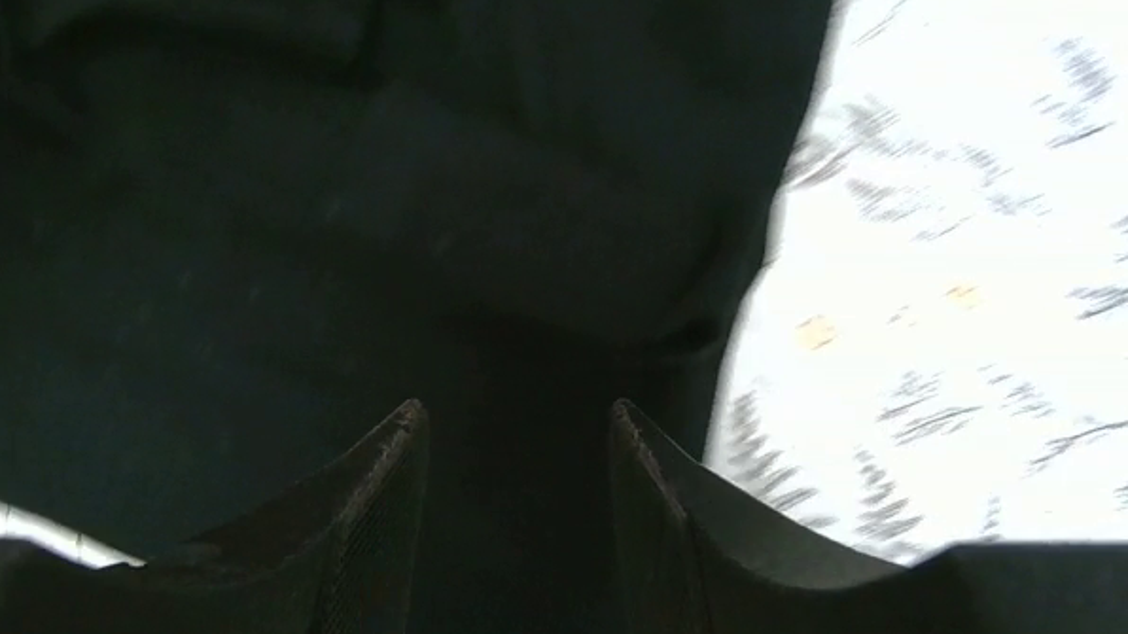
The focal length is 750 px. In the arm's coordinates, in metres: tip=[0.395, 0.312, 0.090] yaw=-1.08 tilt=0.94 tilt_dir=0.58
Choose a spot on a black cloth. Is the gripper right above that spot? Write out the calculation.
Black cloth: pixel (309, 144)
Going straight down, the gripper lands at: (548, 402)
Offset right in the image ≈ -0.071 m
Offset up in the image ≈ 0.077 m
Image right, in the arm's axes = (cos(yaw), sin(yaw)) = (cos(-1.08), sin(-1.08)) = (0.471, -0.882)
Image up, in the arm's axes = (-sin(yaw), cos(yaw)) = (0.882, 0.471)
Move = offset right × image right + offset up × image up = -0.071 × (0.471, -0.882) + 0.077 × (0.882, 0.471) = (0.034, 0.099) m
Goal = tip + move = (0.395, 0.312) + (0.034, 0.099) = (0.429, 0.411) m
Length of the move = √(0.034² + 0.099²) = 0.105 m
Lined up (within 0.02 m)? 0.105 ≥ 0.02, so no
